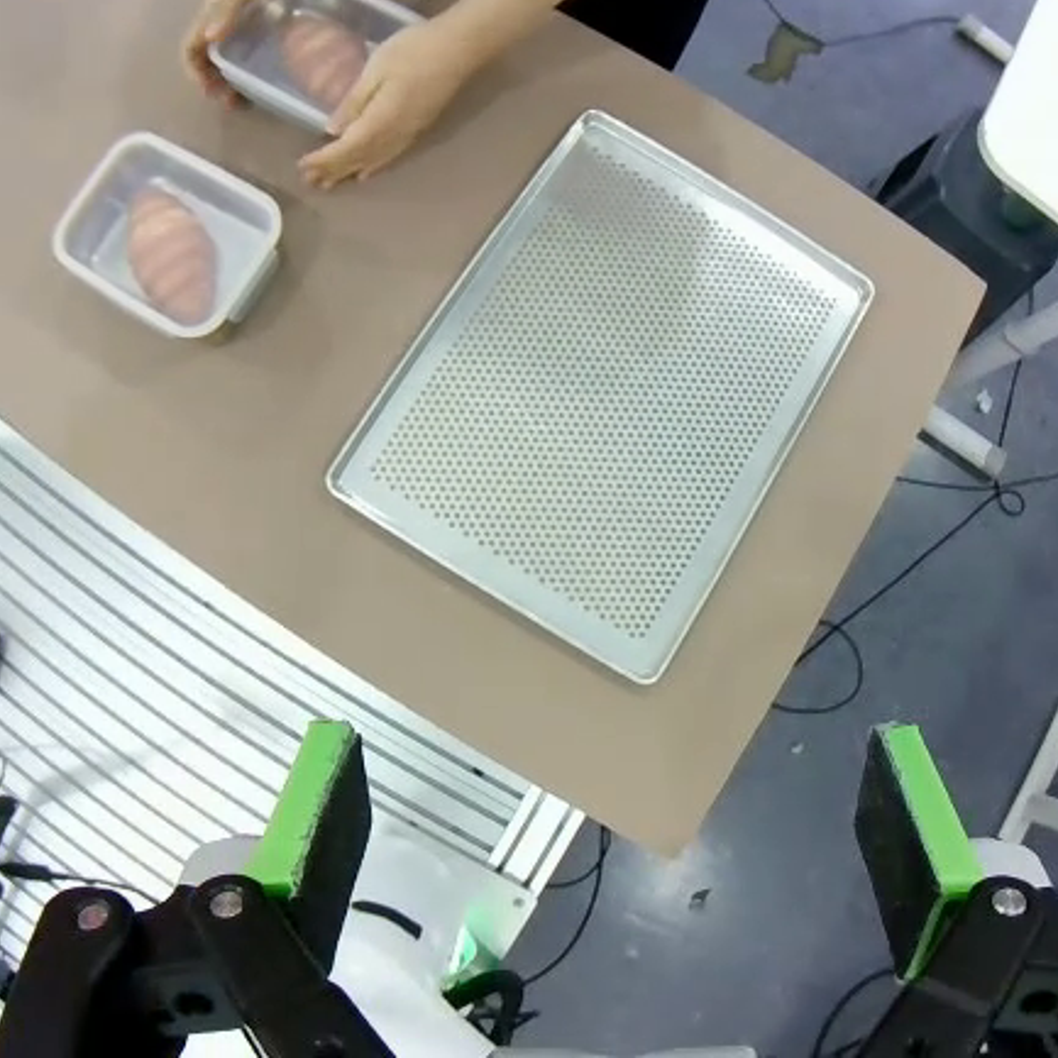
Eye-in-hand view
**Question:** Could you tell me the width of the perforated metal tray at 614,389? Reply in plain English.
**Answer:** The width of the perforated metal tray at 614,389 is 30.9 centimetres.

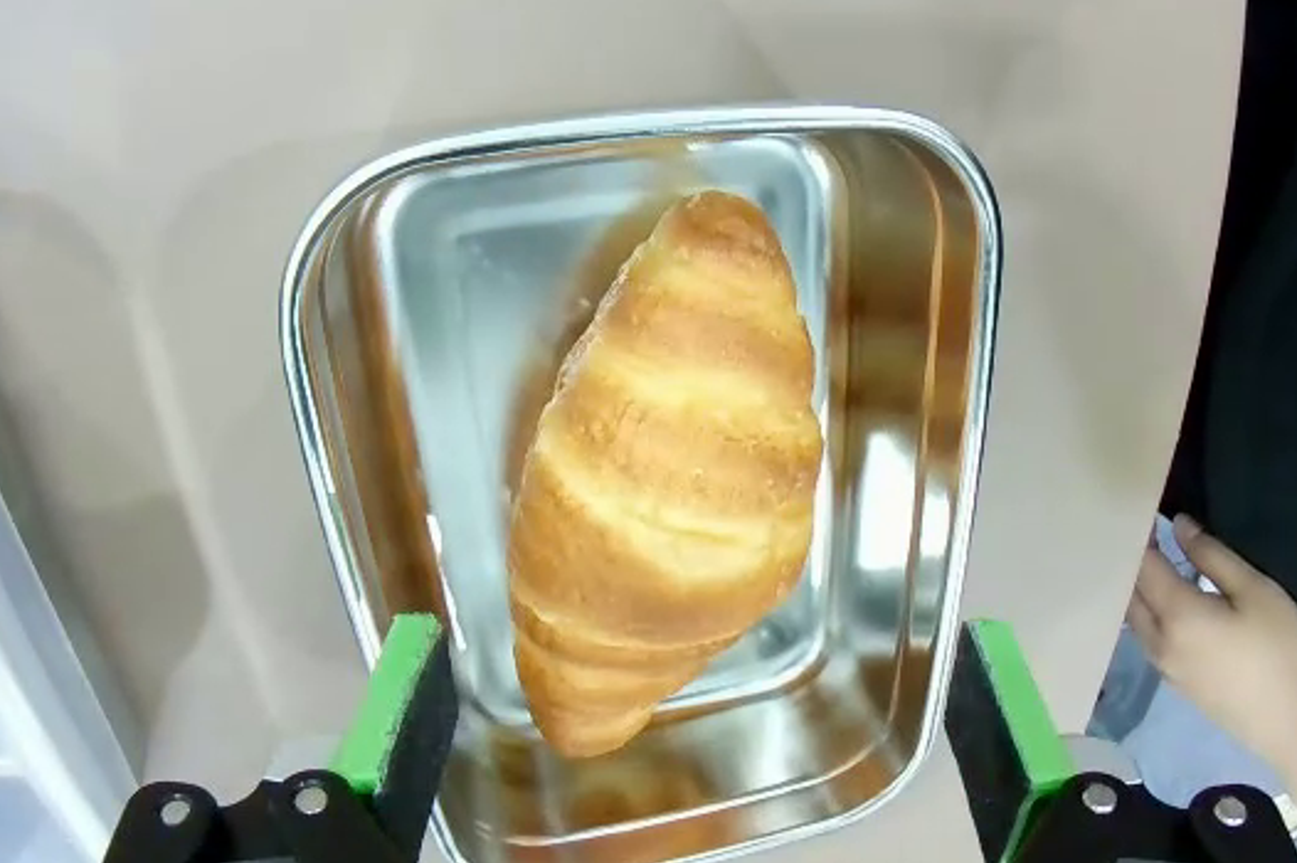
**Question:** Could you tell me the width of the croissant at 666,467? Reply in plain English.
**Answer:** The width of the croissant at 666,467 is 6.1 centimetres.

